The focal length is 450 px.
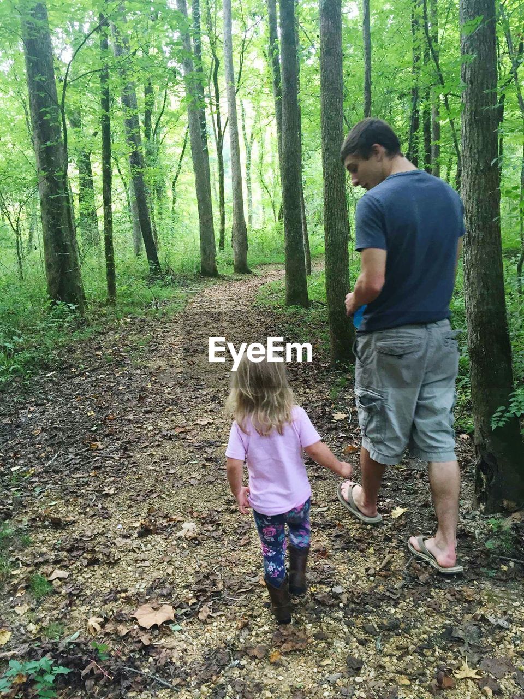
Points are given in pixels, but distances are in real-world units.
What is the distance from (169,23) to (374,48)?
4.96m

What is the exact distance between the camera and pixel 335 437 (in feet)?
15.9

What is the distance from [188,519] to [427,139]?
11682mm

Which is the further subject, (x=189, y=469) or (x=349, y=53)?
(x=349, y=53)

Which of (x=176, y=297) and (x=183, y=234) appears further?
(x=183, y=234)

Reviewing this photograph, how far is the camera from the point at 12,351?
295 inches

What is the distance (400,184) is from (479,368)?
1.44m

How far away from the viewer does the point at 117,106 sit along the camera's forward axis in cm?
1387

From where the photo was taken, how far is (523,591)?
2.56m

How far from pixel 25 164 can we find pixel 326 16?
9.94m

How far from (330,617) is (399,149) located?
110 inches

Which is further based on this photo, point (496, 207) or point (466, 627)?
point (496, 207)

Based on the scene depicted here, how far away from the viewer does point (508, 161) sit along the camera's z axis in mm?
5359

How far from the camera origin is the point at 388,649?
2326mm

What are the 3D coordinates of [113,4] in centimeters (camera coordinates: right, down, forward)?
(-266, -619, 810)

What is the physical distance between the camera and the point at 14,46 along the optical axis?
11539 millimetres

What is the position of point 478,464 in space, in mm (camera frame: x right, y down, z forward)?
(1517, 803, 3154)

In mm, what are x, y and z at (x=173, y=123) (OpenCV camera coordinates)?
(-4601, -11707, 23406)

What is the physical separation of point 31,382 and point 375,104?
965 cm

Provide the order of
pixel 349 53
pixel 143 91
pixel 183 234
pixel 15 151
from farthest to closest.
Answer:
pixel 183 234, pixel 143 91, pixel 15 151, pixel 349 53

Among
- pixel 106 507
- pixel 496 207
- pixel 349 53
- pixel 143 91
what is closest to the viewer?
pixel 496 207

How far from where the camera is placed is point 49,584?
3057mm

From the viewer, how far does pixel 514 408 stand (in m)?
2.88
